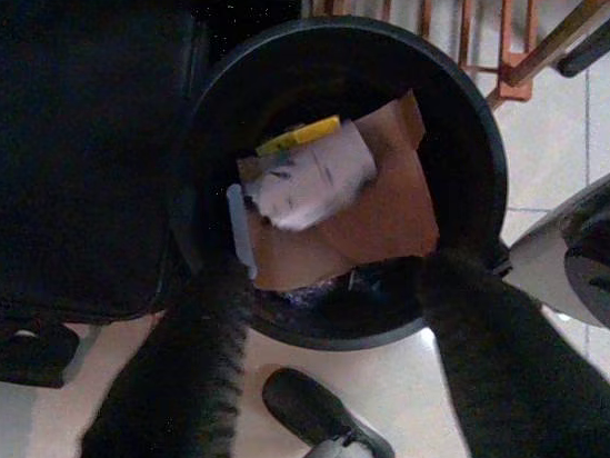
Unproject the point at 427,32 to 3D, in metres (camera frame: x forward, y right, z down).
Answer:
(0.579, 0.157, -0.251)

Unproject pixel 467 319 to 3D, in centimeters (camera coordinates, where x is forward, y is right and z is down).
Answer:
(7.8, 2.8, 1.6)

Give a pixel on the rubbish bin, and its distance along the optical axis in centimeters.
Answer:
(477,139), 35.5 centimeters

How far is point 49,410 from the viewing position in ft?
1.831

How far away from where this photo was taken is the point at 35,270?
30.8 cm

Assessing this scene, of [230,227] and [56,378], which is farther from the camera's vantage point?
[56,378]

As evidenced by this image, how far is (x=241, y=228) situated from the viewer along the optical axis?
1.346 feet

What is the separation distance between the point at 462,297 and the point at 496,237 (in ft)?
0.924

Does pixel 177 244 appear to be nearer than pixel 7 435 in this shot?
Yes

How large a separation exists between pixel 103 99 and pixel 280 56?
0.473 feet

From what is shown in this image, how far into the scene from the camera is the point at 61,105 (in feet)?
1.041

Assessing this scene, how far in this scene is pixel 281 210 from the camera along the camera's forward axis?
0.428 meters

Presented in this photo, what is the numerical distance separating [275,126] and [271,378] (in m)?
0.318

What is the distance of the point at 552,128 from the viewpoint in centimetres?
61.3

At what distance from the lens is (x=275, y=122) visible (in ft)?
1.517

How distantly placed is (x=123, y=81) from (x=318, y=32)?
15.3cm

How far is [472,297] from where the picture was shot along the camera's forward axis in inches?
3.12
